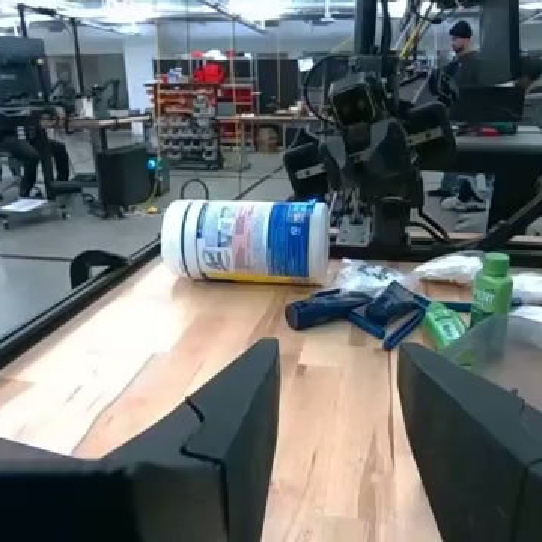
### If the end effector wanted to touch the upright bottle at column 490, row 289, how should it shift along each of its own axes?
0.133 meters right, 0.077 meters down, 0.237 meters forward.

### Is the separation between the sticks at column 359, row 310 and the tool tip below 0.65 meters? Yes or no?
Yes.

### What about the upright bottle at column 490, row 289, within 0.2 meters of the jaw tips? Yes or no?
No.

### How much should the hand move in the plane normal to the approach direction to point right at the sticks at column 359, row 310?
0.044 meters right, 0.118 meters down.

